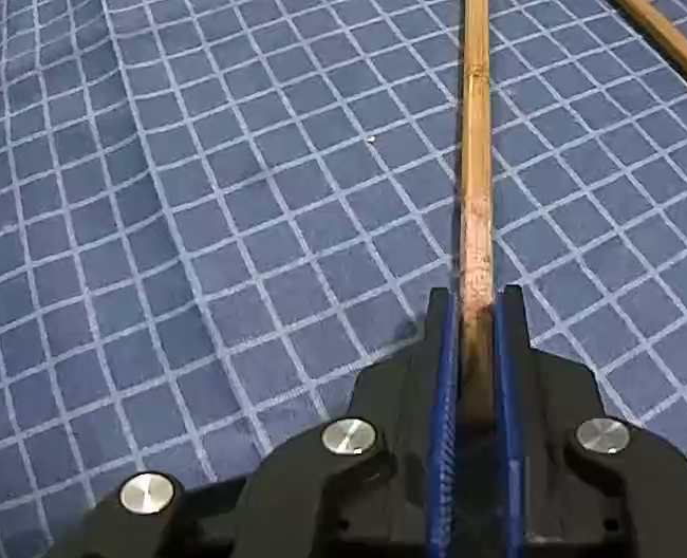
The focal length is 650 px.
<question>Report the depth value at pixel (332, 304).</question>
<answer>Around 13.4 centimetres</answer>
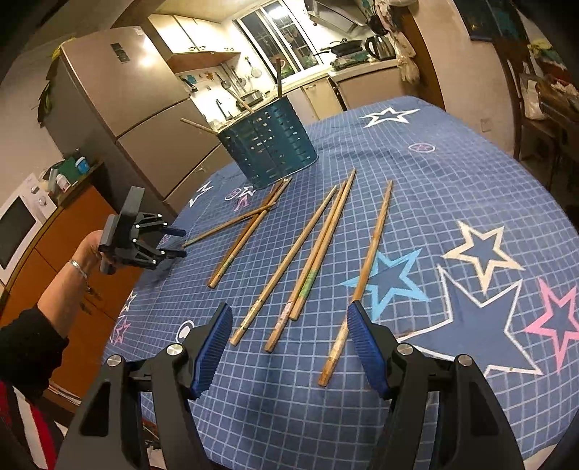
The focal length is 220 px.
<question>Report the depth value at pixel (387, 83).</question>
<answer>Around 103.7 centimetres</answer>
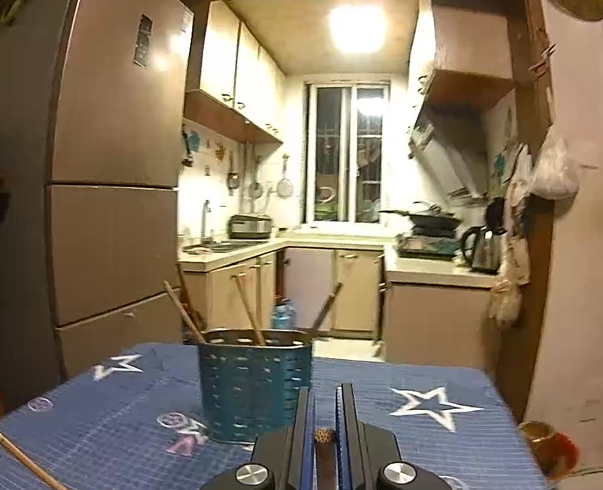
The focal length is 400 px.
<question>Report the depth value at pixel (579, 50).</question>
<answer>Around 108.7 centimetres</answer>
